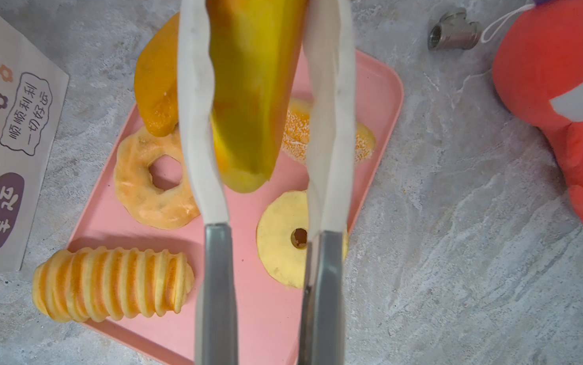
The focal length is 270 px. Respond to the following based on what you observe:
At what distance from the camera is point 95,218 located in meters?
0.27

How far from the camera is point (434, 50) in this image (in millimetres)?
356

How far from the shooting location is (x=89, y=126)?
0.955 ft

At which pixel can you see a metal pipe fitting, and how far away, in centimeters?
(454, 35), 34.4 centimeters

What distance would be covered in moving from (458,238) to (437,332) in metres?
0.10

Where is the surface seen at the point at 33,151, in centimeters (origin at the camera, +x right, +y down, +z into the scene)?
(-26.7, -3.0, 25.9)

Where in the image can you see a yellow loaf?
(251, 99)

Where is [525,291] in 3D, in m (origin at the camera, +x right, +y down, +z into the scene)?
(0.273, 0.122, 0.325)

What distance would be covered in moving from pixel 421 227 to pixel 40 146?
42.9cm

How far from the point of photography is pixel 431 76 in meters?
0.35

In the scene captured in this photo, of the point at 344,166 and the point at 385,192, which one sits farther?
the point at 385,192

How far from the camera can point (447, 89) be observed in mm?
355

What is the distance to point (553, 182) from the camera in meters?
0.35

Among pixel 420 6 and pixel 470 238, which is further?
pixel 420 6

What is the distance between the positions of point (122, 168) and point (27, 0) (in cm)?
22.8

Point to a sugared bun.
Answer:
[361, 139]

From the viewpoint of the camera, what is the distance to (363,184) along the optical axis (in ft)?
1.03

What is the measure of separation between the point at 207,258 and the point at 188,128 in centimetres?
3.3

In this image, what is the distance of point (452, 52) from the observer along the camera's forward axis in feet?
1.20
